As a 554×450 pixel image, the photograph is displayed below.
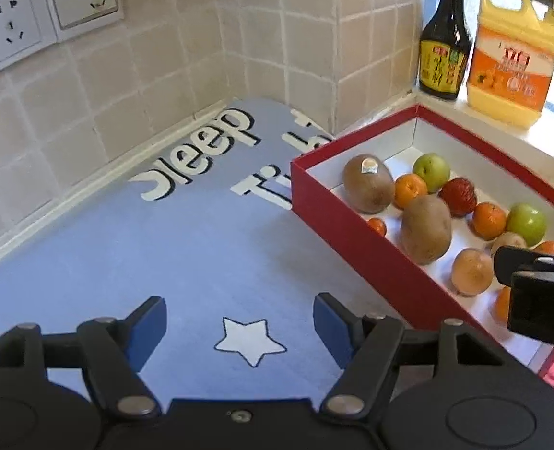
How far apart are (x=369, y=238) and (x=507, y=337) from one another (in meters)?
0.169

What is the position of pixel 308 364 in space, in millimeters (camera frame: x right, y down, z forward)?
(27, 114, 274)

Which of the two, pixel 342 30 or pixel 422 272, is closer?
pixel 422 272

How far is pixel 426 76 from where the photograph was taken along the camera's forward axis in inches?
20.85

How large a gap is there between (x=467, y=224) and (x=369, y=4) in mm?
282

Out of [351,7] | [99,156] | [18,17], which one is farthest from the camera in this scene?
[99,156]

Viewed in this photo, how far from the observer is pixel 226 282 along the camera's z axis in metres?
0.331

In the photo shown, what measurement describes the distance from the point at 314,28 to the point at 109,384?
0.397 m

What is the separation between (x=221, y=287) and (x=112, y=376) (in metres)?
0.263

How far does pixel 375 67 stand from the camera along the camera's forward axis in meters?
0.435

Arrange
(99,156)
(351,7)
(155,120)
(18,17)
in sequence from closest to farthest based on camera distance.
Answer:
(18,17) → (351,7) → (99,156) → (155,120)

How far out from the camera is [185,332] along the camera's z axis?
29.6 centimetres

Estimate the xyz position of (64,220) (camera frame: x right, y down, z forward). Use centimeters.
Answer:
(-25.5, -0.4, 37.6)

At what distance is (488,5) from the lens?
39.4 centimetres

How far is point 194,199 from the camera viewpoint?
0.404 metres

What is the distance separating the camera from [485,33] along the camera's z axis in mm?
420

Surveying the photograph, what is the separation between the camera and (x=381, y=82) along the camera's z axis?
0.466 metres

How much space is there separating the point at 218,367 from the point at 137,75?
13.71 inches

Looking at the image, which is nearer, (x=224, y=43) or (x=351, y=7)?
(x=351, y=7)

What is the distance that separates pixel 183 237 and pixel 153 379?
156 millimetres

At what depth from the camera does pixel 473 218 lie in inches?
13.80

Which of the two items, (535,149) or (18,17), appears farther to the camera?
(535,149)

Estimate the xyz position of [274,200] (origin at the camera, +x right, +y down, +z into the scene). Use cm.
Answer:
(-0.3, -2.8, 40.5)
